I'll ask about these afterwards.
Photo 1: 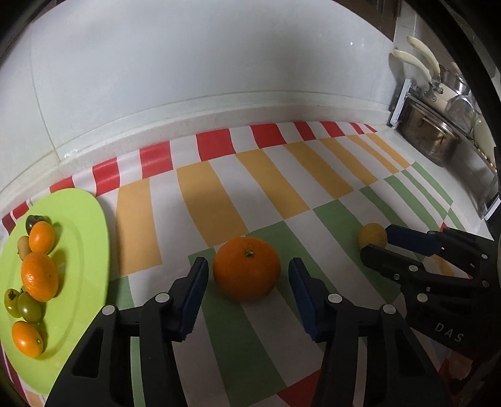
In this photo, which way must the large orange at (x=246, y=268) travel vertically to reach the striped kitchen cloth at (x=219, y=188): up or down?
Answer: up
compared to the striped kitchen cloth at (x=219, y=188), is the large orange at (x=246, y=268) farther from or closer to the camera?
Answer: closer
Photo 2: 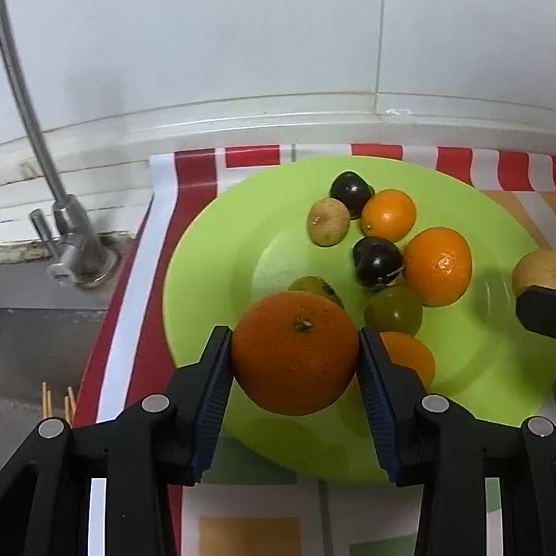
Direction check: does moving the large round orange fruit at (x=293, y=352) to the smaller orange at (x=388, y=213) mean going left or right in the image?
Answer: right
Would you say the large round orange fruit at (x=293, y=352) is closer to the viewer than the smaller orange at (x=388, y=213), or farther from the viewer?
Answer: closer
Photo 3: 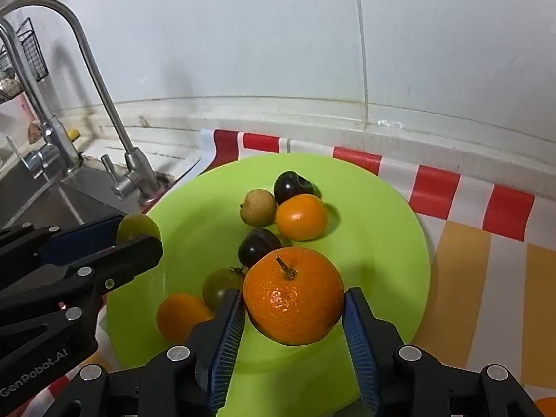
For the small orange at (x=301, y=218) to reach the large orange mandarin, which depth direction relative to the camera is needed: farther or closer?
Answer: closer
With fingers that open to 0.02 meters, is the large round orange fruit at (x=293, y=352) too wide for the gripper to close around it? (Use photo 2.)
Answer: Yep
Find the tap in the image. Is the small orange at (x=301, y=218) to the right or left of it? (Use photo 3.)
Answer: right
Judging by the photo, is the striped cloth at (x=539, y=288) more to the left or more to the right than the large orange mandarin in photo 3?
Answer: right
